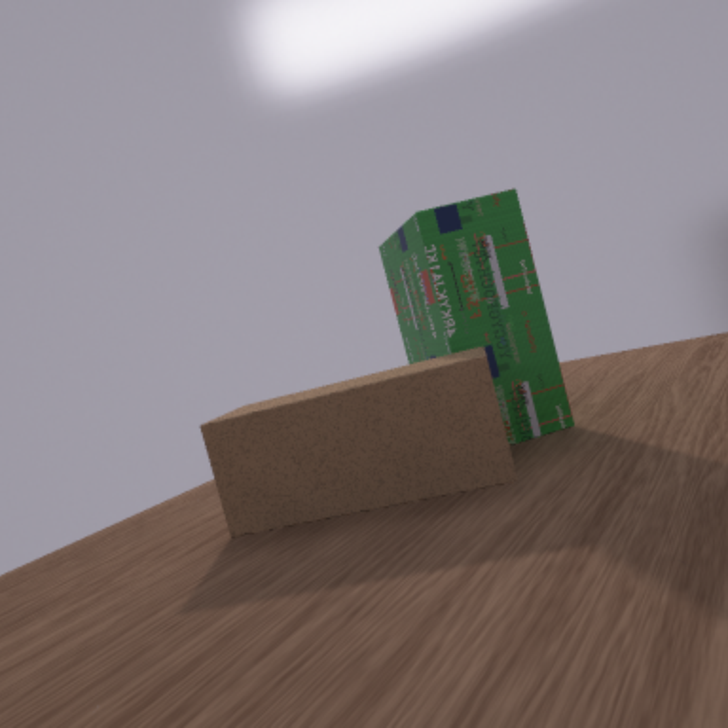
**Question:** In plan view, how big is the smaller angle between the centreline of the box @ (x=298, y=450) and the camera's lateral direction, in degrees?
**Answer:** 11 degrees

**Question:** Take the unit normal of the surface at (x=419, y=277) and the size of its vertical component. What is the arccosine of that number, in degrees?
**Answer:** 90 degrees

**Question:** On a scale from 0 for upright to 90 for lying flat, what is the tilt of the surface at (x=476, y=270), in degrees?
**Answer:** 0 degrees

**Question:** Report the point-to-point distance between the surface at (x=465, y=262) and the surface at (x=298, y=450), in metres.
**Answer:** 0.181 meters

